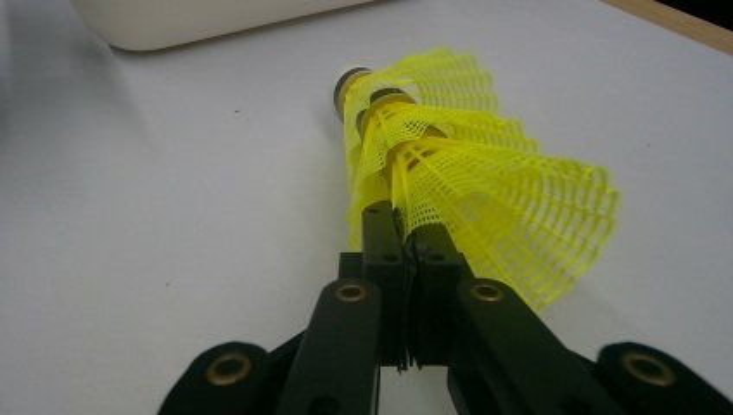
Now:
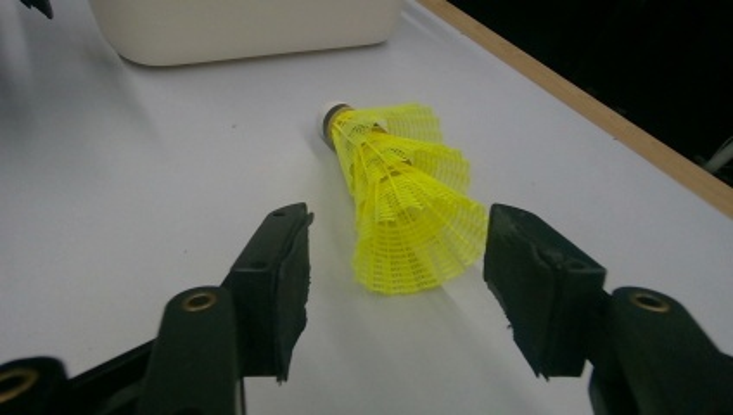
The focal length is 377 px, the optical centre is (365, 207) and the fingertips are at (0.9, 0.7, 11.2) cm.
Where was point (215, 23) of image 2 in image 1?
out of view
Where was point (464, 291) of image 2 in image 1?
[572, 324]
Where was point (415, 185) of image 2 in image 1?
[470, 159]
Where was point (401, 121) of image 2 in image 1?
[438, 84]
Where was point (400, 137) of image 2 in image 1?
[434, 106]
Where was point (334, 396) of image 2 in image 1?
out of view
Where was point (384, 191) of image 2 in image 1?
[418, 179]
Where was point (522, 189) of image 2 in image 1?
[630, 156]
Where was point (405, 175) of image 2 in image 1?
[447, 150]
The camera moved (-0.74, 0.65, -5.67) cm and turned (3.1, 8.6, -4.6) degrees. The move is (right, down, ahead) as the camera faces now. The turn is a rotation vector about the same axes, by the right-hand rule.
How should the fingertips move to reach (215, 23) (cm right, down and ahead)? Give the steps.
Same point in image 1: out of view, so can't triangulate
Estimated depth ≈ 25.8 cm
Right of the camera ≈ -10.4 cm
Down from the camera ≈ -12.7 cm
From the fingertips = (right, down, depth) - fingertips = (-10.4, -12.7, 25.8) - (0.9, 0.7, 11.2) = (-11.3, -13.4, 14.6) cm
Between the fingers? no
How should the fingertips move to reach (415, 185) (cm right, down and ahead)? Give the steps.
Same point in image 1: (470, 159)
Lens distortion: small
Without the rotation = (470, 159) rotated by (-3.1, -8.6, 4.6) degrees = (413, 187)
Disparity in x = 413 - 415 = -2 px, too small to triangulate
Estimated depth ≈ 17.6 cm
Right of the camera = (x - centre x) · depth / focal length = (415 - 365) · 17.6 / 377 = 2.3 cm
Down from the camera = (y - centre y) · depth / focal length = (185 - 207) · 17.6 / 377 = -1.0 cm
From the fingertips = (right, down, depth) - fingertips = (2.3, -1.0, 17.6) - (0.9, 0.7, 11.2) = (1.4, -1.7, 6.4) cm
Between the fingers? no
